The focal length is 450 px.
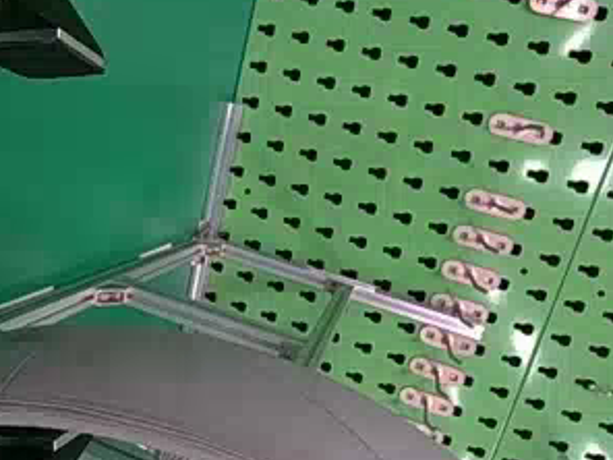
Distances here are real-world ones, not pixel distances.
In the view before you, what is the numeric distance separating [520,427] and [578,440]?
0.077 meters

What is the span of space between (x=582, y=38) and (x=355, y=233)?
368 millimetres

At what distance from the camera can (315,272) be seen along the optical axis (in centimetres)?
63.7

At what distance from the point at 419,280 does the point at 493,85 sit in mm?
272

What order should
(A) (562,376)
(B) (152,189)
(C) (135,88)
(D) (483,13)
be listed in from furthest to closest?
(A) (562,376) > (D) (483,13) > (B) (152,189) > (C) (135,88)

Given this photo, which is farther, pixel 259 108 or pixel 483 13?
pixel 259 108

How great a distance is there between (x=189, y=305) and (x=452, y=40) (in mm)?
453

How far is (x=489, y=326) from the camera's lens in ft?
1.993

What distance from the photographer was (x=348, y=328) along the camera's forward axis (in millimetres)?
655

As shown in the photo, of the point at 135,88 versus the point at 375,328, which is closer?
the point at 135,88

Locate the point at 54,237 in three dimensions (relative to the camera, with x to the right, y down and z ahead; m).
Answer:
(-0.218, 0.006, 0.390)

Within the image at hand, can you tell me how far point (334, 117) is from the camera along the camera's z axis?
0.613 m

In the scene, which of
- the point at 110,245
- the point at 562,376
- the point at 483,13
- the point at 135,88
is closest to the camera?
the point at 135,88

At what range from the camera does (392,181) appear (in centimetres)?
60.8

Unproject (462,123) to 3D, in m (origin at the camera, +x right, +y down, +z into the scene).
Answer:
(0.203, -0.138, 0.577)

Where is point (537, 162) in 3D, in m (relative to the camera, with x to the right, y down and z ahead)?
(0.295, -0.086, 0.563)

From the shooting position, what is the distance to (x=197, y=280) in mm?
685

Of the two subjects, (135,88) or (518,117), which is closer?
(135,88)

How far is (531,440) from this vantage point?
617 mm

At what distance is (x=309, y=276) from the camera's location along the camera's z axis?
0.637 meters

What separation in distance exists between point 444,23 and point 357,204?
0.836 feet

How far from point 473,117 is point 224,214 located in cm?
37.3

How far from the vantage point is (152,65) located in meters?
0.447
